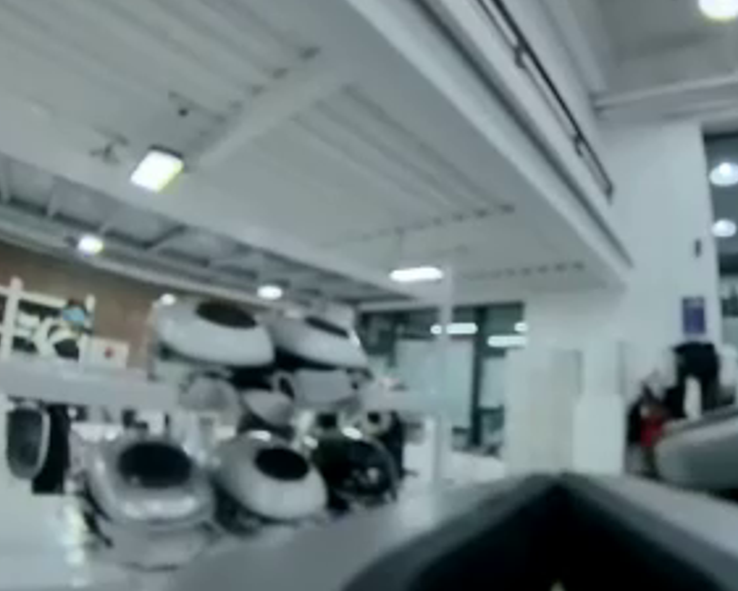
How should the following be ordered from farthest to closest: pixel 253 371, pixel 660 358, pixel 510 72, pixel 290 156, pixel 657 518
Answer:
pixel 660 358
pixel 290 156
pixel 510 72
pixel 253 371
pixel 657 518

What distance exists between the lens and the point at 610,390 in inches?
138.83

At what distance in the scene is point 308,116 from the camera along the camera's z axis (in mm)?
2289

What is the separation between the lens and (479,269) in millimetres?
4922

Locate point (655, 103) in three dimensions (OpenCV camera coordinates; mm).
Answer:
(3190, -2379, 3498)

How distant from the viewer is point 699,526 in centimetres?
5.2

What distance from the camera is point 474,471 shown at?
15.151ft

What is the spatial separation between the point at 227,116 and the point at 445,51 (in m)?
1.434

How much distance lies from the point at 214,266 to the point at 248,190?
1942 mm

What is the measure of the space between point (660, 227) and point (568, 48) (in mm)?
2340

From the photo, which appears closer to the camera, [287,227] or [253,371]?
[253,371]

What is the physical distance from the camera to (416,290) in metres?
1.532

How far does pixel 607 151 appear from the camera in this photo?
4.134 meters

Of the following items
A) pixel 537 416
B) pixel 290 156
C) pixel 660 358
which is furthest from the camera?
pixel 537 416

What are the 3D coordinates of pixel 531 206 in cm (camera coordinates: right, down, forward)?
(101.4, -59.0, 236.1)

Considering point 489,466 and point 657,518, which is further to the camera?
point 489,466

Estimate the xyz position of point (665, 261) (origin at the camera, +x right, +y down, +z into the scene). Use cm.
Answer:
(319.0, -37.5, 346.2)

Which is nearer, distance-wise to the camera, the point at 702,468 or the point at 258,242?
the point at 702,468

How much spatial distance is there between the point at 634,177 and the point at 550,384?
2748 mm

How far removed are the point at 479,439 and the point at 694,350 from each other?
10.024 feet

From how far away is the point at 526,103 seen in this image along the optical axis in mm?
1805

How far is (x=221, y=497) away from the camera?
3.899ft

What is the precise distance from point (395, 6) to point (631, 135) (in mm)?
4225
